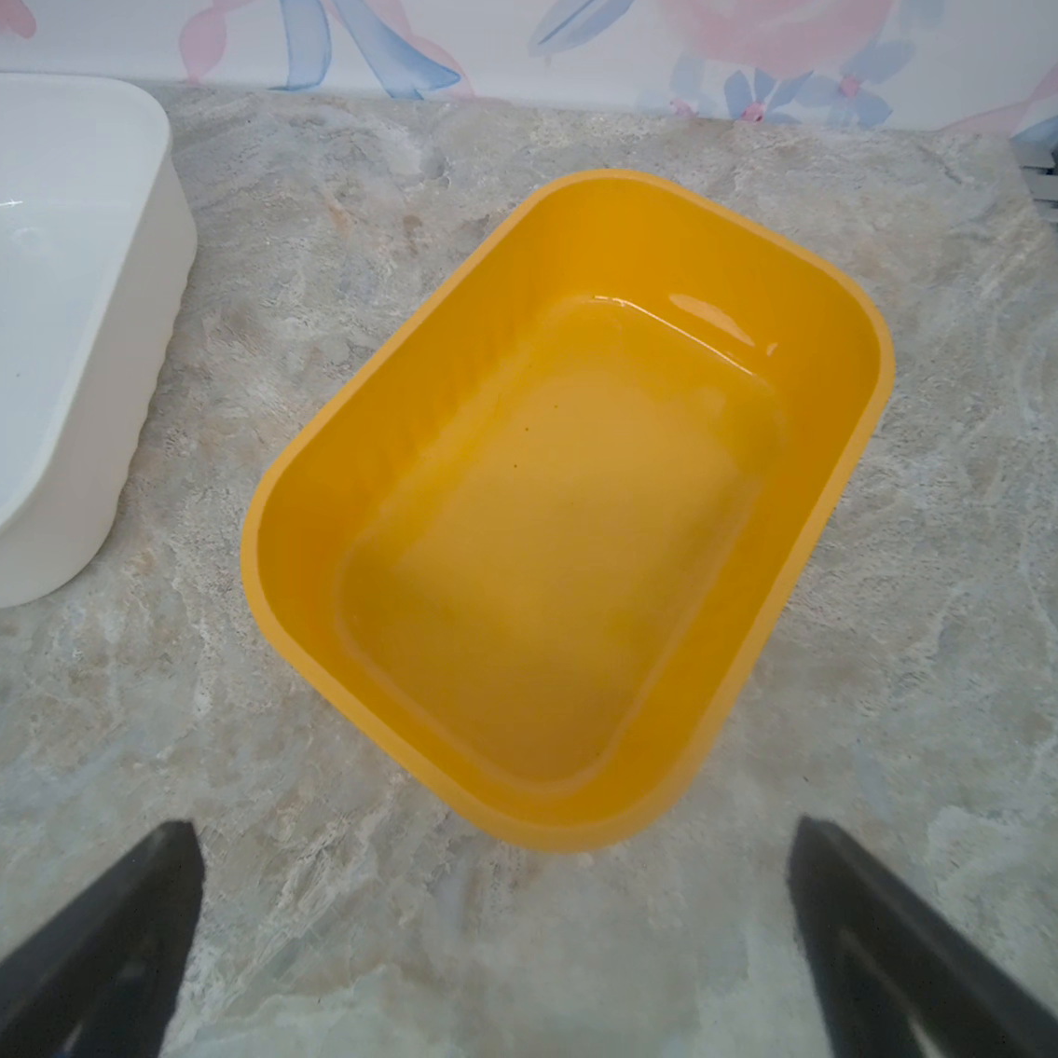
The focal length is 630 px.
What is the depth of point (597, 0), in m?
0.378
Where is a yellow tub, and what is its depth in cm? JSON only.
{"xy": [534, 524], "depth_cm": 27.5}
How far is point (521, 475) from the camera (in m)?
0.285
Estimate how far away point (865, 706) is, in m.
0.249
